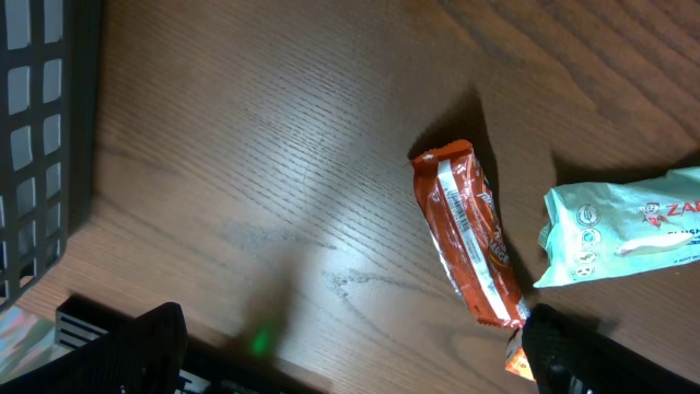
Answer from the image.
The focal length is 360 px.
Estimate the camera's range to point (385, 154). About 25.8 cm.
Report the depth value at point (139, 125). About 27.5 cm.
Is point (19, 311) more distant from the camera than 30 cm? Yes.
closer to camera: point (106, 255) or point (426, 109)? Point (426, 109).
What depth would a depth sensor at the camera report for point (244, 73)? About 24.6 cm.
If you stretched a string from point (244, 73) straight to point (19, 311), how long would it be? About 42.1 cm.
